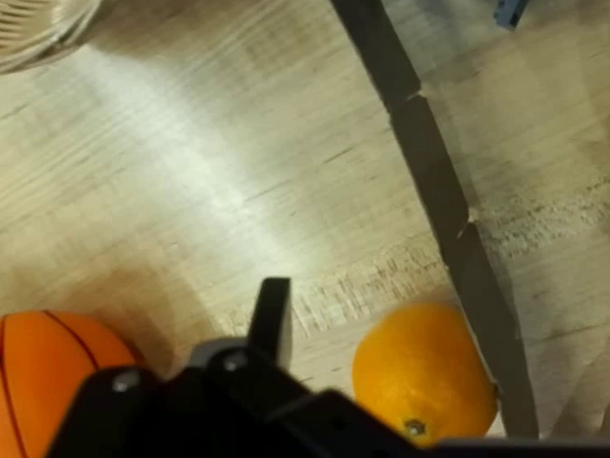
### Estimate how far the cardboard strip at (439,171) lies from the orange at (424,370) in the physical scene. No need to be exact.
69 mm

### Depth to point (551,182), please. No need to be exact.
214 mm

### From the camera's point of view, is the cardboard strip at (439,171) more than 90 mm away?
yes

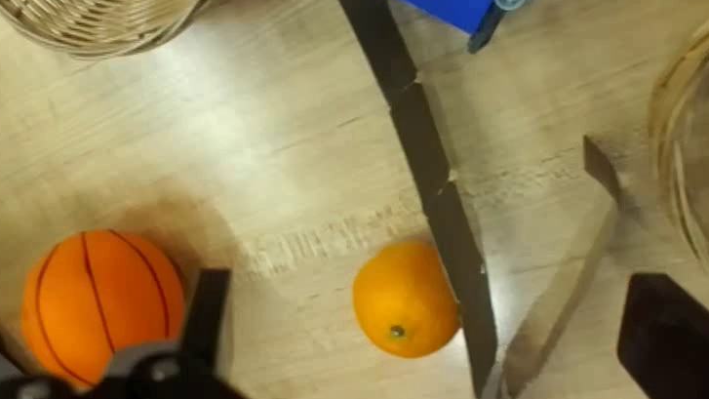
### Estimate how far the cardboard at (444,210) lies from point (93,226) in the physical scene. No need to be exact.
223 mm

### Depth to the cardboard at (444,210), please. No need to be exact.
342 mm

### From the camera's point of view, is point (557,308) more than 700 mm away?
no

